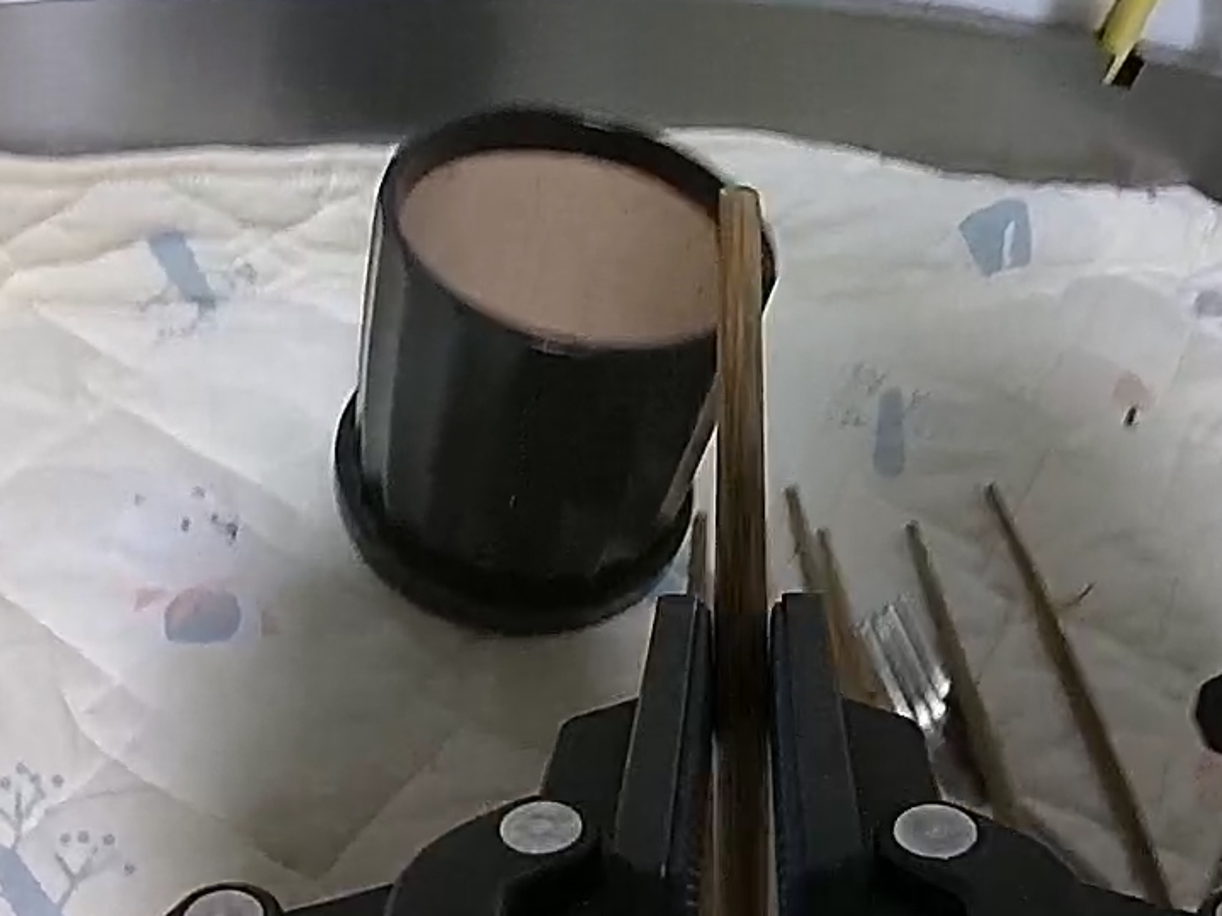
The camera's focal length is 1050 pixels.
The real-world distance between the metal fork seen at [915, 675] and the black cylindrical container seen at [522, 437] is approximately six inches.
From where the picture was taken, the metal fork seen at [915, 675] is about thirteen inches away.
